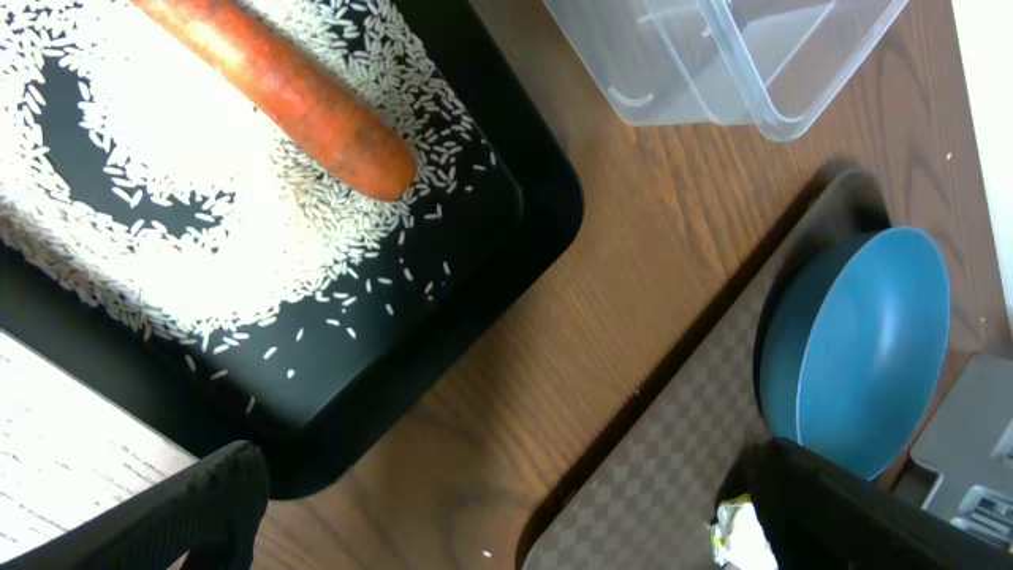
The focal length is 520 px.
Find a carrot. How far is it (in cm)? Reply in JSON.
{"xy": [311, 105], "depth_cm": 18.6}
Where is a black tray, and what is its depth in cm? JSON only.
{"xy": [322, 417], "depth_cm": 23.2}
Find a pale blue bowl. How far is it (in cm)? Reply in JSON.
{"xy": [860, 323], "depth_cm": 42.4}
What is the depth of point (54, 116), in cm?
17.3
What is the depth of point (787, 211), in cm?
37.3
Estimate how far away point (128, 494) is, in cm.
20.8
